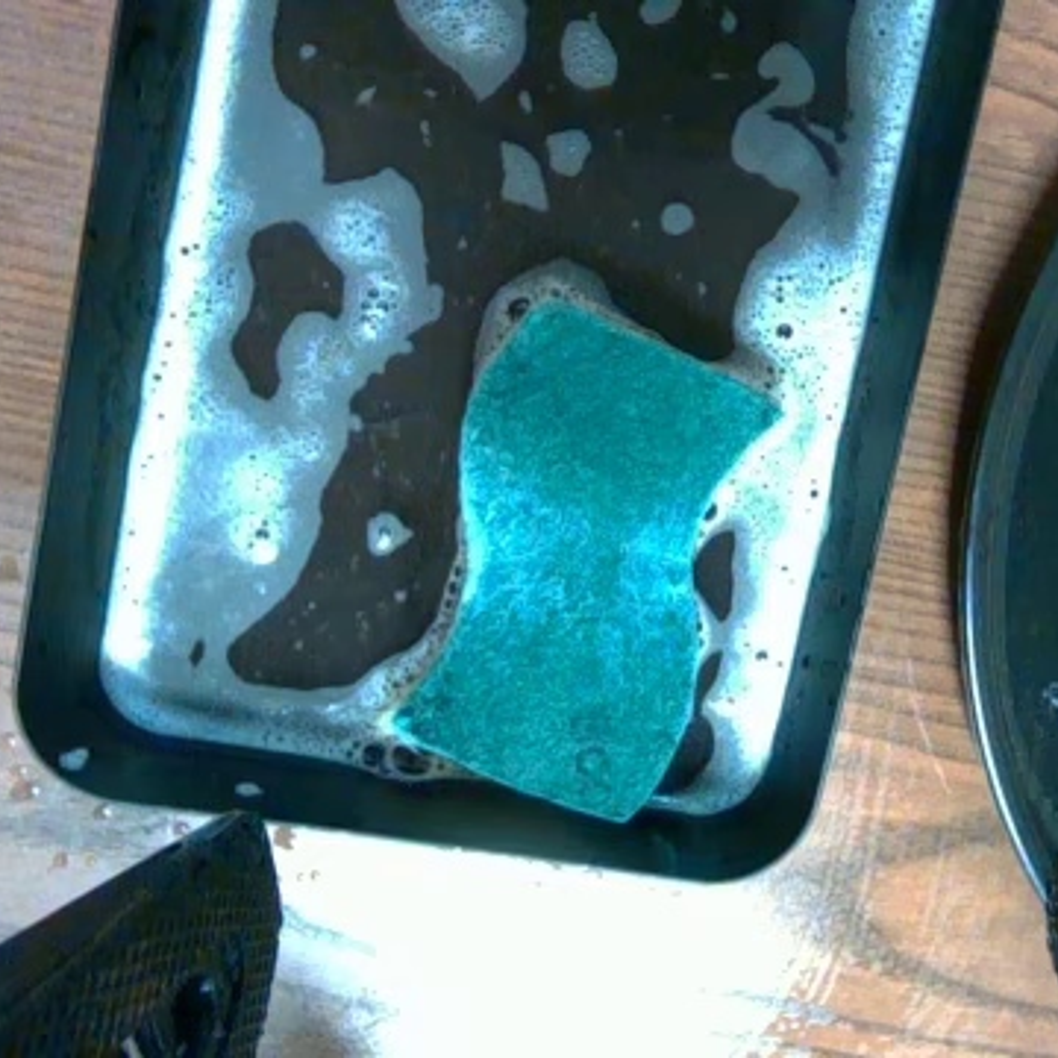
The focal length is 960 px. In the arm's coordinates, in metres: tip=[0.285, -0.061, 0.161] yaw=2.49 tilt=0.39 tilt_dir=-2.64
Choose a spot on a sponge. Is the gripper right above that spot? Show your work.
Sponge: at (589, 559)
Spot straight below the gripper: (567, 609)
Error right in the image ≈ 0.005 m
Error up in the image ≈ 0.012 m
Image right, in the arm's axes = (cos(yaw), sin(yaw)) = (cos(2.49), sin(2.49)) = (-0.795, 0.606)
Image up, in the arm's axes = (-sin(yaw), cos(yaw)) = (-0.606, -0.795)
Move = error right × image right + error up × image up = 0.005 × (-0.795, 0.606) + 0.012 × (-0.606, -0.795) = (-0.011, -0.007) m
Target = tip + move = (0.285, -0.061) + (-0.011, -0.007) = (0.274, -0.068) m
Length of the move = √((-0.011)² + (-0.007)²) = 0.013 m
Lined up (within 0.02 m)? 0.013 < 0.02, so yes
